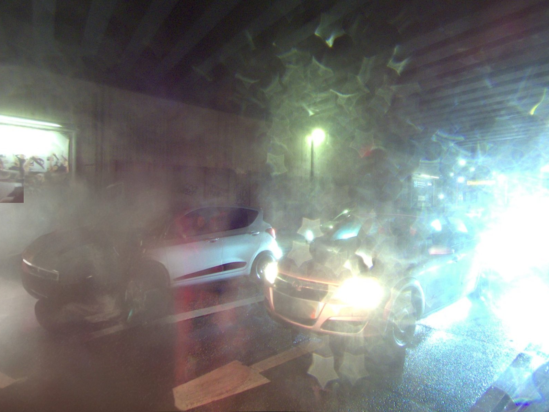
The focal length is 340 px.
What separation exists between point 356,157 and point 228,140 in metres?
8.77

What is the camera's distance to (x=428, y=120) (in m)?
16.4

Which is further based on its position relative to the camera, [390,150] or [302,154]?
[390,150]

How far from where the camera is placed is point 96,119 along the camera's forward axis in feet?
33.0

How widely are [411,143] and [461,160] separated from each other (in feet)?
160

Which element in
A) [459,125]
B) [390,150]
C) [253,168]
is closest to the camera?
[253,168]

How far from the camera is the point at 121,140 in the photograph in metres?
10.6

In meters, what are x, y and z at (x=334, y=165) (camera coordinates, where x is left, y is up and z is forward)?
(-3.11, 2.04, 17.85)

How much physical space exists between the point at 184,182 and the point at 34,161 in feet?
14.6

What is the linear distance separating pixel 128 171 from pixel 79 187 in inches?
58.3

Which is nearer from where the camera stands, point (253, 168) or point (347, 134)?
point (253, 168)

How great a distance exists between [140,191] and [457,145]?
20.6m

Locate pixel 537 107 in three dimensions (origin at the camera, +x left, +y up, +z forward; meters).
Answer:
(-10.60, 3.83, 13.82)

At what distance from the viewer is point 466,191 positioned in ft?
67.3

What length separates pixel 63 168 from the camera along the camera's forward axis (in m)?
9.42

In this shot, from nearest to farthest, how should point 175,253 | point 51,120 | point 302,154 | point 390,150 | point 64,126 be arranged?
point 175,253, point 51,120, point 64,126, point 302,154, point 390,150

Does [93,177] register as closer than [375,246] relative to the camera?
No

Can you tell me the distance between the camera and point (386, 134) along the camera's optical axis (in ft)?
64.7

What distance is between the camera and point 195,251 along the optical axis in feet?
17.8

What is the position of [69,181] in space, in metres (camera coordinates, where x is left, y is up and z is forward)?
(5.78, 0.66, 9.52)

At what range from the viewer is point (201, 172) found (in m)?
12.5

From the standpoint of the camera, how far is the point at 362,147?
64.4 feet

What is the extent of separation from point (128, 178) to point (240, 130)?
4.81 meters
